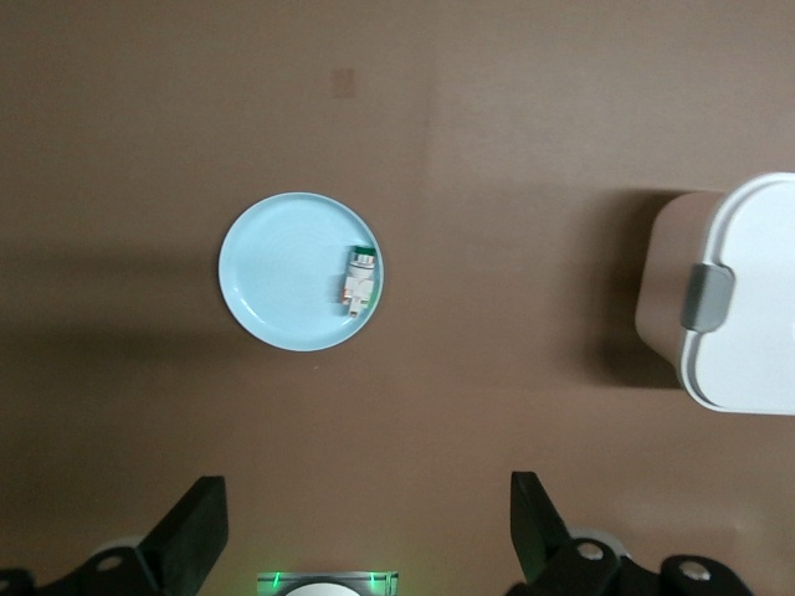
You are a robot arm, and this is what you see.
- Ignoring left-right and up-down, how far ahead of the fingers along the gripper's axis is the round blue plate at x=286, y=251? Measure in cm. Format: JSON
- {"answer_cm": 40.1}
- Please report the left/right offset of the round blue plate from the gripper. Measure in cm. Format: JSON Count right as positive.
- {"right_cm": -12.4}
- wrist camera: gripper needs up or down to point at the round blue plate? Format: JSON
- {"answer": "up"}
